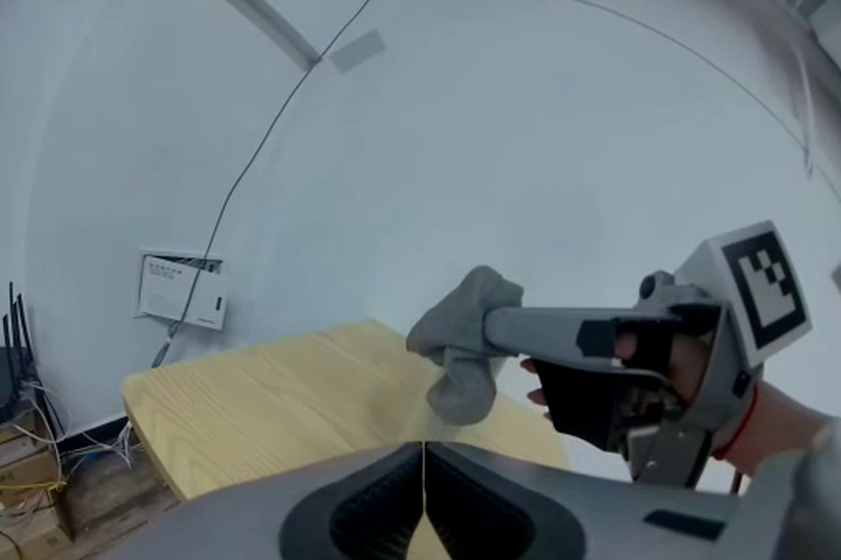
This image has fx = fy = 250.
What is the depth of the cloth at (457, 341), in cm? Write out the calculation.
True size ≈ 6.6 cm
Edges: (413, 327), (504, 357)
Size in the image = √((504 - 413)² + (357 - 327)²) = 96 px
Depth = focal length · true size / size in the image = 250 · 6.6 / 96 = 17.2 cm
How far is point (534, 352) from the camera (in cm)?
13.1
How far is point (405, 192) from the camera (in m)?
0.669
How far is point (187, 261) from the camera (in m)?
0.638
